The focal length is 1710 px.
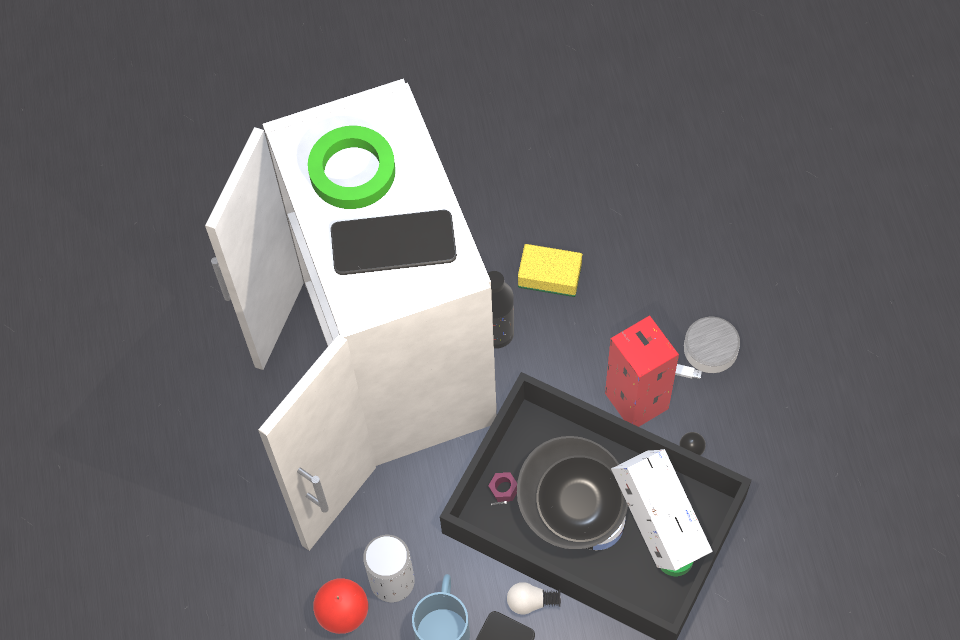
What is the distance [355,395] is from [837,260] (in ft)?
2.85

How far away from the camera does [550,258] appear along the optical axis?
8.887ft

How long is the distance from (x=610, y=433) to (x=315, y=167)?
0.64 metres

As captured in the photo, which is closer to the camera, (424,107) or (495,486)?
(495,486)

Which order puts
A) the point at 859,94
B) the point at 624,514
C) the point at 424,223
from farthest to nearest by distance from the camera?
the point at 859,94 → the point at 624,514 → the point at 424,223

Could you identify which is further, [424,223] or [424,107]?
[424,107]

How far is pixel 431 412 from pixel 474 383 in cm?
8.5

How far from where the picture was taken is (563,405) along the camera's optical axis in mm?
2588

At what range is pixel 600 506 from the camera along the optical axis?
2514 mm

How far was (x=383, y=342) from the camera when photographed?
2243 millimetres

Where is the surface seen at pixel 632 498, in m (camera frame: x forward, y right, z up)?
(2.442, 0.218, -0.255)

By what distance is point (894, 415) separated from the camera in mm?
2621

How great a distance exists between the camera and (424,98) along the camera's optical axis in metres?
2.89

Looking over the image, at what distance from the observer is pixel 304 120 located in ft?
7.65

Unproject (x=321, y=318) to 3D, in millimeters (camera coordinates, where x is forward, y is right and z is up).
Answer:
(2700, -251, 2)

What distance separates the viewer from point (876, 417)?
2620 mm

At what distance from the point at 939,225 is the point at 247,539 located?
3.972 ft
